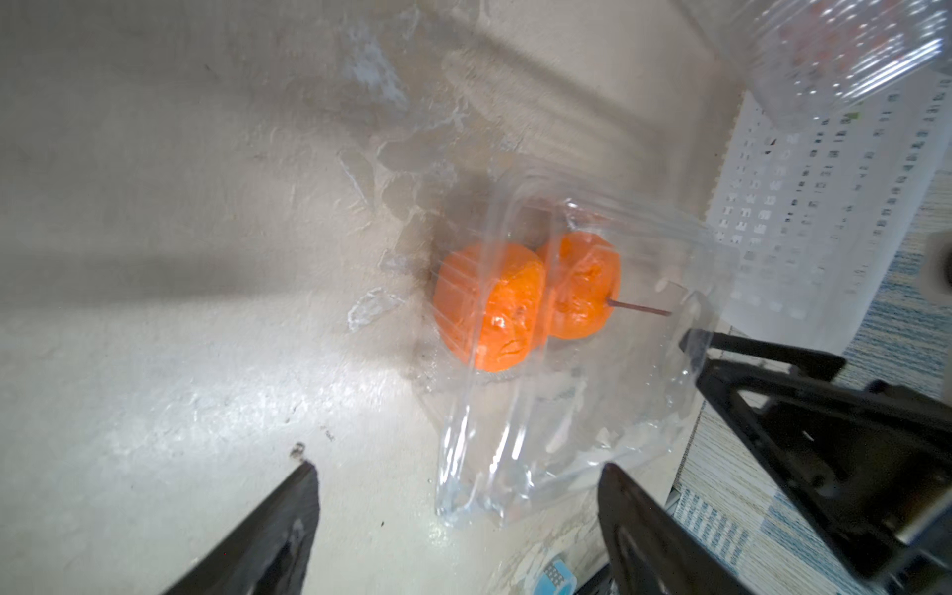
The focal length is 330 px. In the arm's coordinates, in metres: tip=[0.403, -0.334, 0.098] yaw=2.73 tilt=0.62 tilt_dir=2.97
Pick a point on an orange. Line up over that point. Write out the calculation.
Orange: pixel (507, 325)
Spot straight below the gripper: (366, 358)
Offset right in the picture: about 0.049 m
Offset up in the picture: about 0.018 m
Picture right, in the arm's axes = (cos(yaw), sin(yaw)) = (cos(2.73), sin(2.73)) = (-0.916, 0.400)
Picture up, in the arm's axes = (-sin(yaw), cos(yaw)) = (-0.400, -0.916)
Move = offset right * picture right + offset up * picture up = 0.049 * (-0.916, 0.400) + 0.018 * (-0.400, -0.916) = (-0.052, 0.003) m
Target = tip + move = (0.403, -0.334) + (-0.052, 0.003) = (0.351, -0.331) m
Distance to move = sqrt((-0.052)^2 + 0.003^2) = 0.052 m
Lined up already (within 0.02 m)? 0.052 >= 0.02, so no
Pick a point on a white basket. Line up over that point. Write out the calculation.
White basket: pixel (818, 193)
Spot straight below the gripper: (366, 358)
Offset right in the picture: about 0.300 m
Offset up in the picture: about 0.062 m
Picture right, in the arm's axes = (cos(yaw), sin(yaw)) = (cos(2.73), sin(2.73)) = (-0.916, 0.400)
Picture up, in the arm's axes = (-sin(yaw), cos(yaw)) = (-0.400, -0.916)
Move = offset right * picture right + offset up * picture up = 0.300 * (-0.916, 0.400) + 0.062 * (-0.400, -0.916) = (-0.300, 0.063) m
Target = tip + move = (0.403, -0.334) + (-0.300, 0.063) = (0.103, -0.271) m
Distance to move = sqrt((-0.300)^2 + 0.063^2) = 0.307 m
Lined up already (within 0.02 m)? 0.307 >= 0.02, so no
